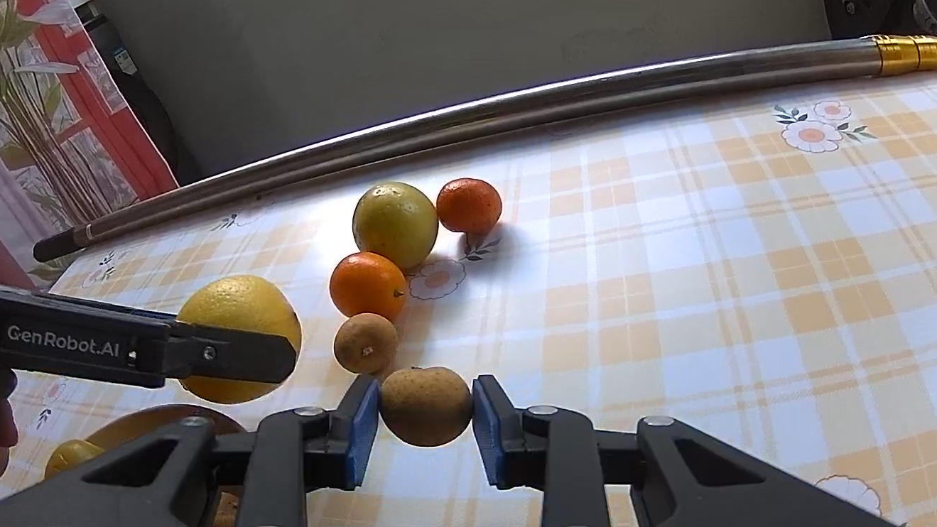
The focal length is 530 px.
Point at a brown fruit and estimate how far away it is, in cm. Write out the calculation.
Location: (426, 405)
Edge pixels: (425, 368), (425, 446)
Span in the image = 446 - 368 = 78 px
True span ~ 2.0 cm
Depth = focal length * true span / span in the image = 530 * 2.0 / 78 = 13.6 cm
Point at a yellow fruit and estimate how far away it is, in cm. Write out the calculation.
Location: (395, 216)
Edge pixels: (357, 204), (434, 240)
Span in the image = sqrt((434 - 357)**2 + (240 - 204)**2) = 85 px
True span ~ 4.5 cm
Depth = focal length * true span / span in the image = 530 * 4.5 / 85 = 28.1 cm
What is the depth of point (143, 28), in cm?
143.4
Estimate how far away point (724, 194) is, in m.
0.241
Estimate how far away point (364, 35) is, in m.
1.348
